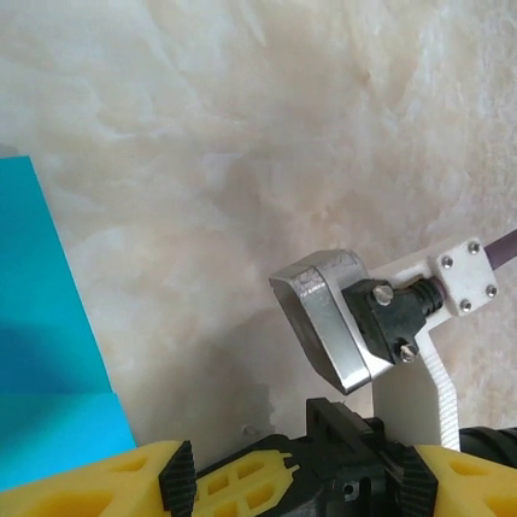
Would you say the paper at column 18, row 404 is less than 8 inches from the gripper's fingertips?
A) No
B) Yes
Answer: B
